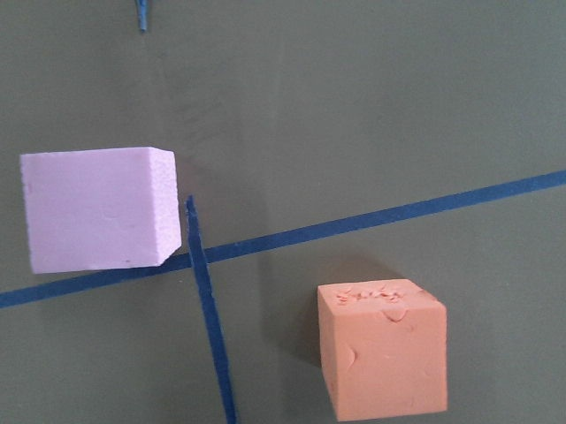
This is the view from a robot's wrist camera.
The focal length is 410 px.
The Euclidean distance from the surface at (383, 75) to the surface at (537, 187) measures 13.1 cm.
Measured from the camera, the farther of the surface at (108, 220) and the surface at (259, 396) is the surface at (259, 396).
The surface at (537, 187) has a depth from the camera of 27.9 cm.
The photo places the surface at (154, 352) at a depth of 27.1 cm.
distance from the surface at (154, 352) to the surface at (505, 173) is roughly 26.3 cm
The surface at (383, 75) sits 26.4 cm from the camera.
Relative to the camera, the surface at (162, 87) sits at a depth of 25.5 cm.
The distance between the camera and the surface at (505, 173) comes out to 27.6 cm.
